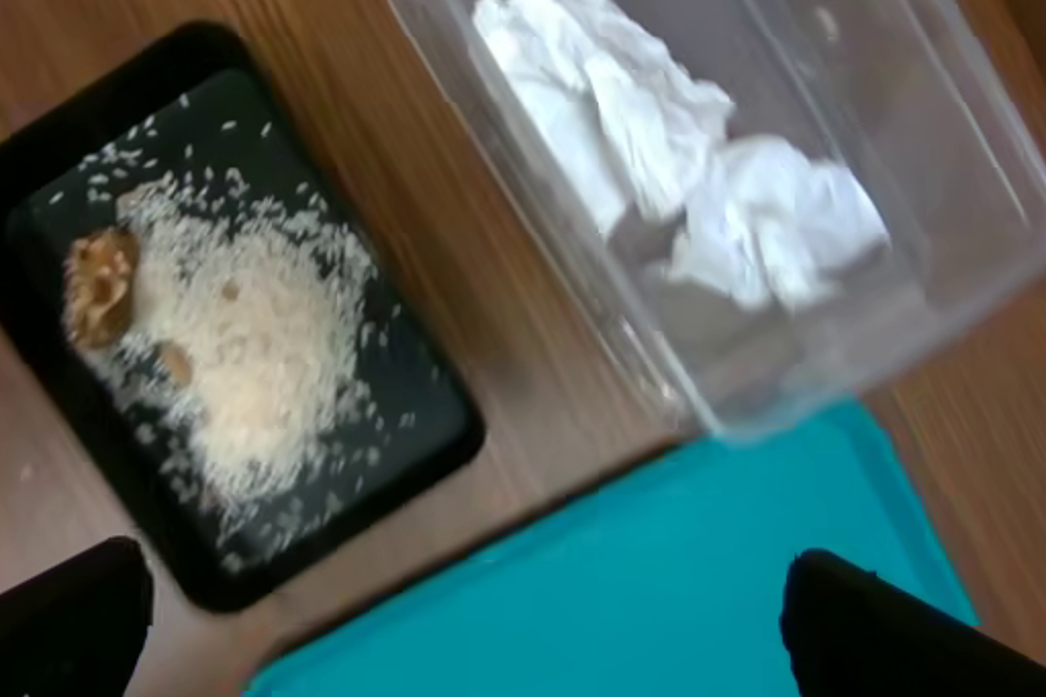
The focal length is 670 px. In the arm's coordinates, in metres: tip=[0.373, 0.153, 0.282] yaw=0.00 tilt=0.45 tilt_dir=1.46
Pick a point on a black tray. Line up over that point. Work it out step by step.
Black tray: at (15, 209)
Where the gripper would land: (442, 395)
Offset right in the image ~ -0.244 m
Offset up in the image ~ 0.104 m
Image right, in the arm's axes = (cos(yaw), sin(yaw)) = (cos(0.00), sin(0.00)) = (1.000, 0.000)
Image up, in the arm's axes = (-sin(yaw), cos(yaw)) = (0.000, 1.000)
Move = offset right * image right + offset up * image up = -0.244 * (1.000, 0.000) + 0.104 * (0.000, 1.000) = (-0.244, 0.104) m
New position = tip + move = (0.373, 0.153) + (-0.244, 0.104) = (0.129, 0.257) m
Length of the move = sqrt((-0.244)**2 + 0.104**2) = 0.265 m
Already lined up (within 0.02 m)? 0.265 >= 0.02, so no
